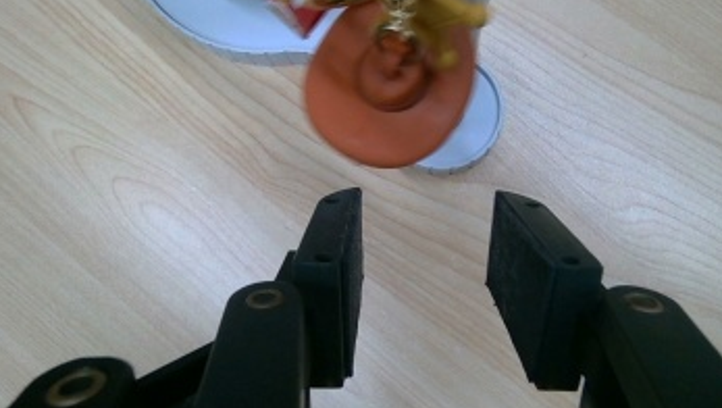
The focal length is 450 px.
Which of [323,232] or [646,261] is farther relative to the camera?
[646,261]

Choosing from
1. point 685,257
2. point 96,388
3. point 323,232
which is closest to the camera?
point 96,388

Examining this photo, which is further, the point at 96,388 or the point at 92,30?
the point at 92,30

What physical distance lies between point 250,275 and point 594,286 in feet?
0.633

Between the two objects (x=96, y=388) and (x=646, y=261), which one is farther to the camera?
(x=646, y=261)

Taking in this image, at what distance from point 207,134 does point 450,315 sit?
0.521 feet

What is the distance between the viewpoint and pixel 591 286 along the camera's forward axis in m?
0.071

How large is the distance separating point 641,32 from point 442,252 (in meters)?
0.152

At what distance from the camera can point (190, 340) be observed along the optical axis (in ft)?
0.783

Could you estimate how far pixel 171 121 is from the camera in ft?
0.823

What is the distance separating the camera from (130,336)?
0.799 feet

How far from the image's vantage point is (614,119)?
0.720 feet

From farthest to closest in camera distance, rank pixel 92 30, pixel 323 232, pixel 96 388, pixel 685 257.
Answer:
pixel 92 30 → pixel 685 257 → pixel 323 232 → pixel 96 388

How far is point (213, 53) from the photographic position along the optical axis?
25.1cm

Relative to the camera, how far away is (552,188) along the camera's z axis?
0.220 m

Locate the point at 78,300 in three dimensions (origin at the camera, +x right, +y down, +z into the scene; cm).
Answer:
(-15.0, 5.2, 24.9)

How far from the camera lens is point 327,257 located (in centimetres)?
7.8

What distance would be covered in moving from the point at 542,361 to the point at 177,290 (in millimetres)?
209

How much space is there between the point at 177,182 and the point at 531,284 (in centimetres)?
21.3

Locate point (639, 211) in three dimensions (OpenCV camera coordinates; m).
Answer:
(0.138, 0.004, 0.214)

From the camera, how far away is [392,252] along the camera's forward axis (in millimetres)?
228

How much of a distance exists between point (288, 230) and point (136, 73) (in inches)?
4.79

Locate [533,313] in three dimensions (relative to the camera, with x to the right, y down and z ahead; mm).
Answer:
(31, 19, 78)
